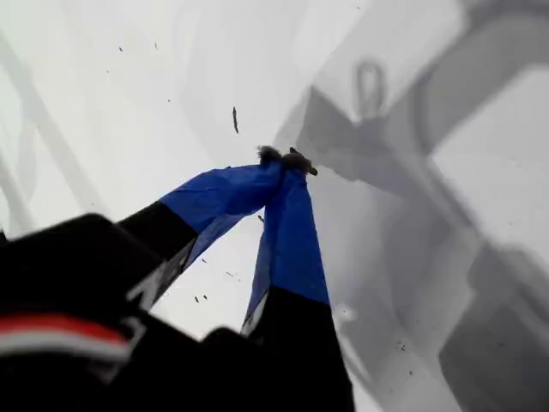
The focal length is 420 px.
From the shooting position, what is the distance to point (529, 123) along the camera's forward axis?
0.108 metres

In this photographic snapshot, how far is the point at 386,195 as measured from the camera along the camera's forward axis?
14.0cm

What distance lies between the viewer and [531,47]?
104 millimetres

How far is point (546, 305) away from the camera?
119 millimetres

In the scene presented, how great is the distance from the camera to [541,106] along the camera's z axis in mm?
106
